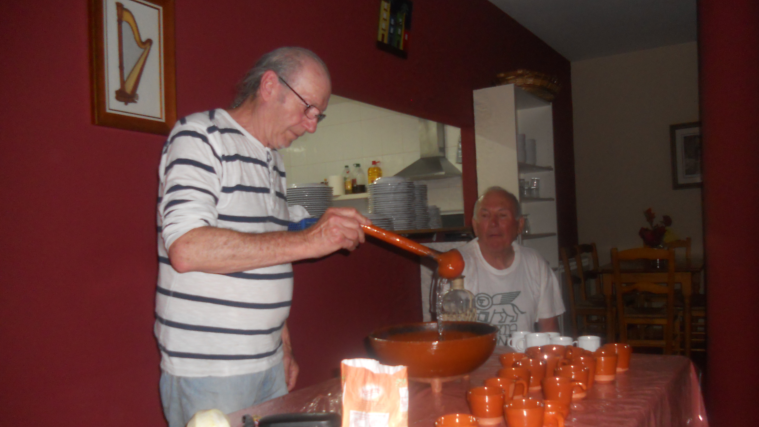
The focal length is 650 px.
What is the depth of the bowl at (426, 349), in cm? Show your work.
Endpoints: (370, 345), (495, 345)
True size ≈ 29.2 cm
Size in pixels = 495 − 370 = 125 px
Distance = focal length × true size / size in pixels = 650 × 29.2 / 125 = 151.8 cm
